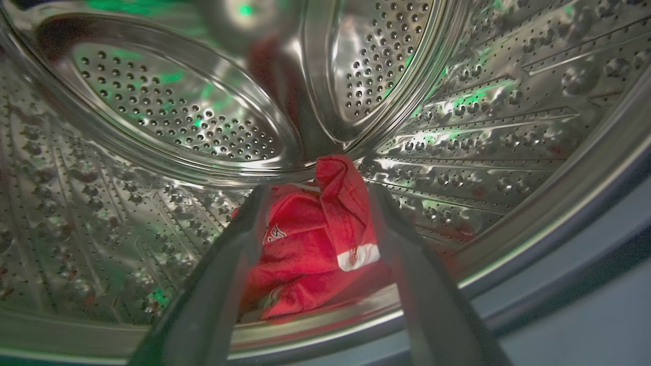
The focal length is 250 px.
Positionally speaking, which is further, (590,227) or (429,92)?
(429,92)

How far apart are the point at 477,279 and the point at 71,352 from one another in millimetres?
227

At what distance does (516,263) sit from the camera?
0.141 m

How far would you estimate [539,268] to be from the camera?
0.432ft

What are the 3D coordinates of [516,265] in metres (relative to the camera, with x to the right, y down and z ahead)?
(0.112, 0.051, 0.141)

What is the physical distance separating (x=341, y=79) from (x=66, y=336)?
387 mm

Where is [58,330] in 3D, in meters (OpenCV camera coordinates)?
(-0.137, 0.079, 0.120)

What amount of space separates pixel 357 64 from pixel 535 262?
334 millimetres

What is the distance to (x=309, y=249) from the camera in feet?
0.723

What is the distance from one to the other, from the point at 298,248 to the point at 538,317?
0.168 m

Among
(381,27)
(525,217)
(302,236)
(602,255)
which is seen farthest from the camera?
(381,27)

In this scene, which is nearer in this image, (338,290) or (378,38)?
(338,290)

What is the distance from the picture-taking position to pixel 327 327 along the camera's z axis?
176 millimetres

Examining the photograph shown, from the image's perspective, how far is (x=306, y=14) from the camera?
0.320m

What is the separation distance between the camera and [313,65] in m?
0.359

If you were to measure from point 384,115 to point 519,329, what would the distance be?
34.8 centimetres

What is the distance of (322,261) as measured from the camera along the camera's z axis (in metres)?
0.215

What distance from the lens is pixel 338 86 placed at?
390mm

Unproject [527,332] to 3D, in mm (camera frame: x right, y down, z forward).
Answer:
(106, 81, 125)

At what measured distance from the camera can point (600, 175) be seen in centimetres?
12.3

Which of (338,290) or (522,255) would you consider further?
(338,290)

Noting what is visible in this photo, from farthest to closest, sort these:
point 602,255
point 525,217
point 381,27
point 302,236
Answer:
point 381,27
point 302,236
point 525,217
point 602,255

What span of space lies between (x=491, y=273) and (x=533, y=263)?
0.075 ft
